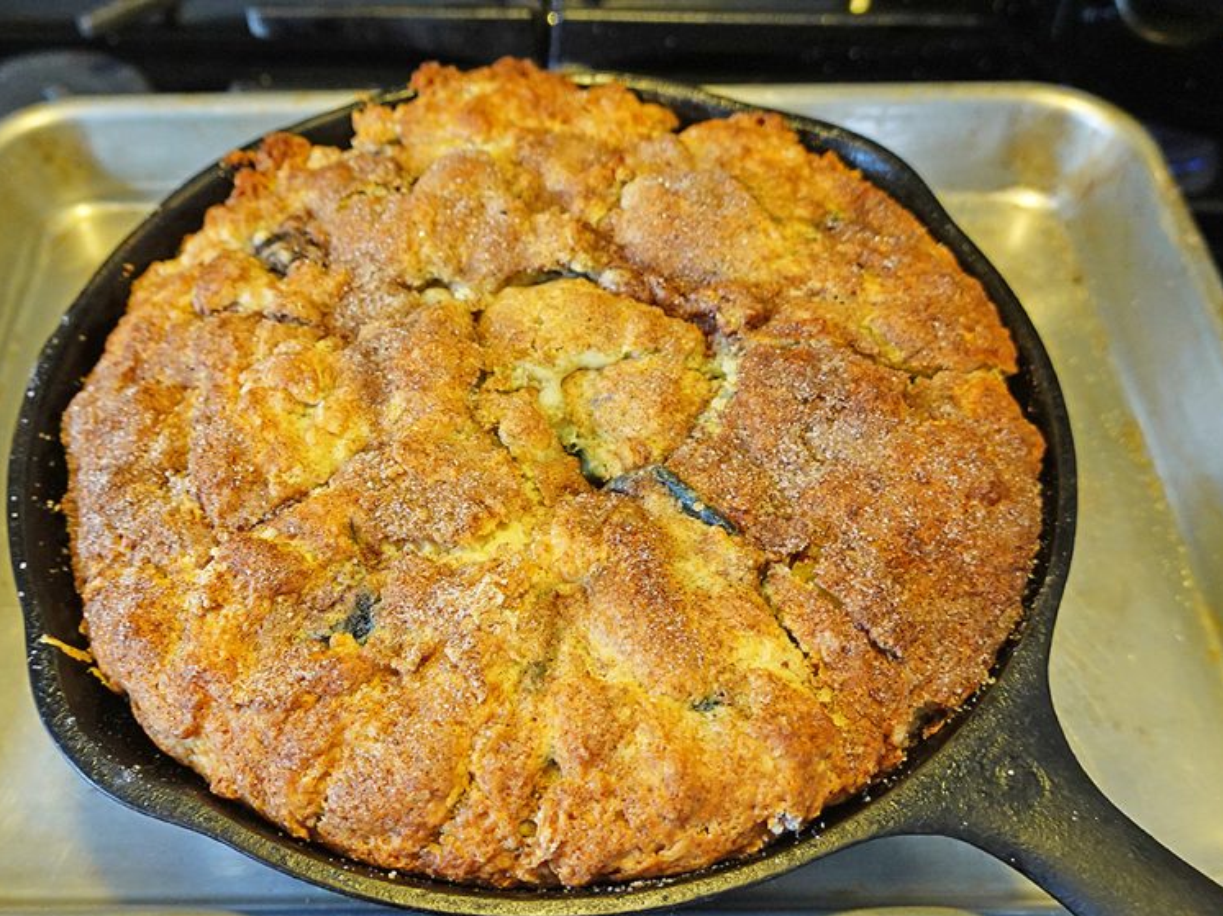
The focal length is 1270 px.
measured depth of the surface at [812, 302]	36.0cm
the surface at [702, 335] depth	35.6cm
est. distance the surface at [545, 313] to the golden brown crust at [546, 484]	5.5cm
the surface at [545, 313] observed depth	35.4cm
